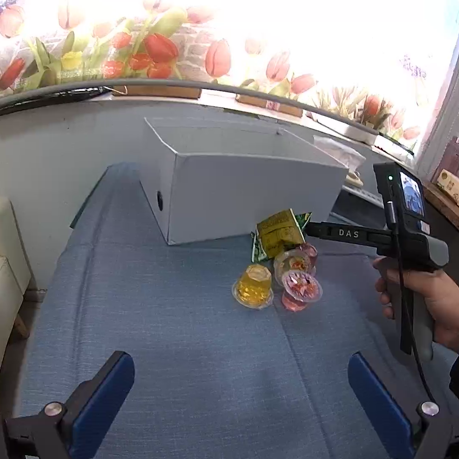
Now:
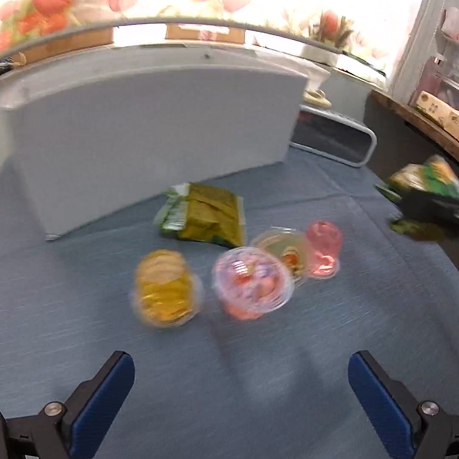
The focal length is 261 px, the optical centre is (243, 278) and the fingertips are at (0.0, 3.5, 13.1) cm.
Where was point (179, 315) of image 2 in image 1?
[260, 303]
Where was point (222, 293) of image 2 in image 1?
[288, 292]
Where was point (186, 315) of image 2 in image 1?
[264, 304]
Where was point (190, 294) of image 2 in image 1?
[268, 292]
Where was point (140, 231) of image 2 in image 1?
[233, 254]
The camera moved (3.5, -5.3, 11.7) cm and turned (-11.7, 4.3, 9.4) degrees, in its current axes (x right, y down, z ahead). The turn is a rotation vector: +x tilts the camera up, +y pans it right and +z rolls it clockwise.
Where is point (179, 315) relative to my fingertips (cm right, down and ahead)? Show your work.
In image 1: (260, 303)
Lens distortion: small
Without the rotation = (260, 303) rotated by (11.7, -4.3, -9.4) degrees = (240, 248)
Parallax in y = 248 − 315 = -67 px
Pixels from centre = 248 − 278 = -30 px
Depth = (focal length × move down − pixels from centre × move ahead) ÷ parallax = (261 × (-5.3) − (-30) × 11.7) ÷ (-67) = (-1383.3 − (-351)) ÷ (-67) = -1032.3 ÷ (-67) = 15.4 cm
Right of the camera ≈ -3.9 cm
Down from the camera ≈ 2.3 cm
Offset = (right, down, depth) − fingertips = (-3.9, 2.3, 15.4) − (0.0, 3.5, 13.1) = (-3.9, -1.2, 2.3) cm
Between the fingers? no
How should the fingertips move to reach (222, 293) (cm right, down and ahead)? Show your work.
In image 1: (288, 292)
Lens distortion: small
Without the rotation = (288, 292) rotated by (11.7, -4.3, -9.4) degrees = (266, 233)
Parallax in y = 233 − 293 = -60 px
Pixels from centre = 233 − 278 = -45 px
Depth = (focal length × move down − pixels from centre × move ahead) ÷ parallax = (261 × (-5.3) − (-45) × 11.7) ÷ (-60) = (-1383.3 − (-526.5)) ÷ (-60) = -856.8 ÷ (-60) = 14.3 cm
Right of the camera = (x − centre x) × depth ÷ focal length = (222 − 243) × 14.3 ÷ 261 = -1.2 cm
Down from the camera = (y − centre y) × depth ÷ focal length = (293 − 278) × 14.3 ÷ 261 = 0.8 cm
Offset = (right, down, depth) − fingertips = (-1.2, 0.8, 14.3) − (0.0, 3.5, 13.1) = (-1.2, -2.7, 1.2) cm
Between the fingers? no
